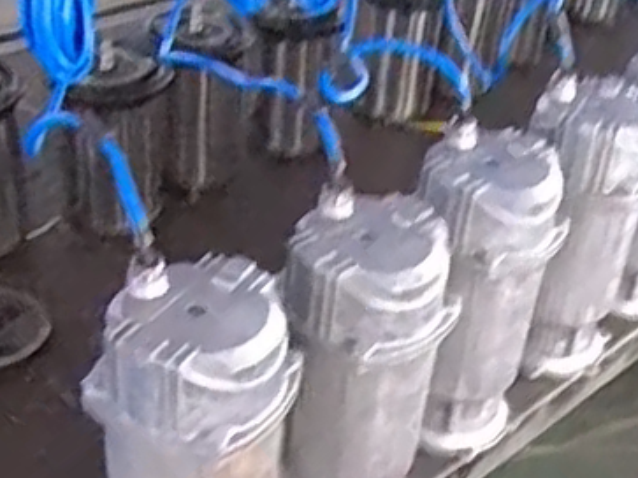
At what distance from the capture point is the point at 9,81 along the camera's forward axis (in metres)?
1.114

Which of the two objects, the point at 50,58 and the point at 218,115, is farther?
the point at 218,115

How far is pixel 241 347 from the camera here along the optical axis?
0.661 metres

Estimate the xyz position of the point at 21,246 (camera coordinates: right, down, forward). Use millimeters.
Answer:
(-360, 10, 1258)

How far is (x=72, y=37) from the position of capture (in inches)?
36.58

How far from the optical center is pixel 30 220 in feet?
4.091

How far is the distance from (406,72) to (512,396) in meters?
0.615

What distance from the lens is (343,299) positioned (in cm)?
75.2

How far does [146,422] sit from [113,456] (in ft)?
0.170

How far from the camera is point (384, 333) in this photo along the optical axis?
2.487 ft

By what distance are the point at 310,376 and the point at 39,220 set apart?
57.4cm

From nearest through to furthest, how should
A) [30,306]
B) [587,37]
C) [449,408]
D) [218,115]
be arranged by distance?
[449,408], [30,306], [218,115], [587,37]

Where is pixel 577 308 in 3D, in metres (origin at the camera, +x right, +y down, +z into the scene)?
(0.270, 0.073, 1.075)

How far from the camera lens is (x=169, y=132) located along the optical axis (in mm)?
1345

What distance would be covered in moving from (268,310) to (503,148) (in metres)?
0.324

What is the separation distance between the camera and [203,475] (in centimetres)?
68.2

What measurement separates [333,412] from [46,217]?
0.576 metres

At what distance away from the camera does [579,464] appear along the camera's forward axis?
2093 mm

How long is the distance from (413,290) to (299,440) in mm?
170

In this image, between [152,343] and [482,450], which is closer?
[152,343]

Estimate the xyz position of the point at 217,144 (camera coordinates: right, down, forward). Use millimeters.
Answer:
(-138, -127, 1404)

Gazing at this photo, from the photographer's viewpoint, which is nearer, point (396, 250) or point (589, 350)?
point (396, 250)

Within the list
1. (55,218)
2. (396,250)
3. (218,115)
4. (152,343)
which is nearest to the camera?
(152,343)
